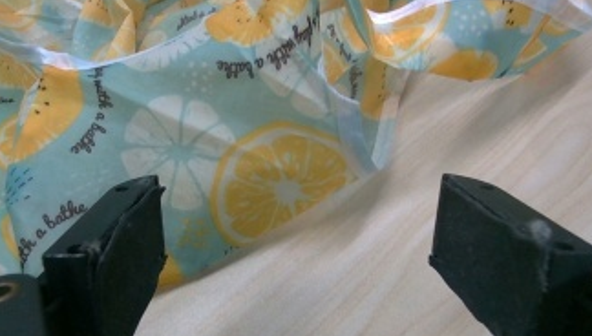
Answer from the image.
Query: Given 18 centimetres, is the surface at (159,291) nearer the camera than that? Return a boolean.
Result: True
Query: Does the gap between the lens and the surface at (99,285) exceed 4.7 centimetres? Return a boolean.
Result: True
Query: Could you work out the distance between the surface at (373,168) and the surface at (99,285)? [centimetres] Answer in a sentence.
Result: As the crow flies, the surface at (373,168) to the surface at (99,285) is 10.0 centimetres.
Query: How far is the surface at (128,145) from the surface at (530,154)? [centimetres] Answer in a sentence.
Result: The straight-line distance between the surface at (128,145) and the surface at (530,154) is 16.2 centimetres.
